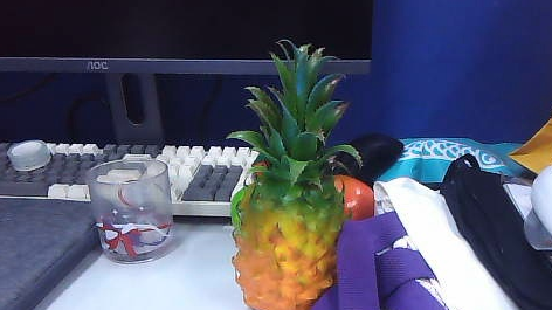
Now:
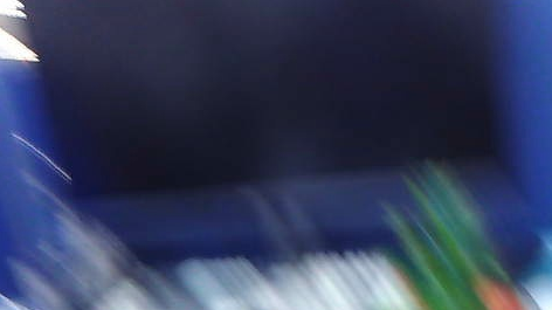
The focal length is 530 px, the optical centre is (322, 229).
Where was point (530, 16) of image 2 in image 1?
out of view
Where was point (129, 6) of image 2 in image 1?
out of view
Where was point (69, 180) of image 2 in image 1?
out of view
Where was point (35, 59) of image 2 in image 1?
out of view
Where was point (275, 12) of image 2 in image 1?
out of view
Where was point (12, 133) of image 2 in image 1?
out of view
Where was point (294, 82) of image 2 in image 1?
out of view
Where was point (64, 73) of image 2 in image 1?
out of view
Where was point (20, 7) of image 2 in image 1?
out of view
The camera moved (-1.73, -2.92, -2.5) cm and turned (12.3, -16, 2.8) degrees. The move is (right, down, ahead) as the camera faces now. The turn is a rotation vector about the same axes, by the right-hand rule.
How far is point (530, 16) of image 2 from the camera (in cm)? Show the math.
In image 1: out of view, so can't triangulate
Depth ~ 66.4 cm
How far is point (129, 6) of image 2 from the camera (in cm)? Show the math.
In image 1: out of view, so can't triangulate
Depth ~ 66.3 cm
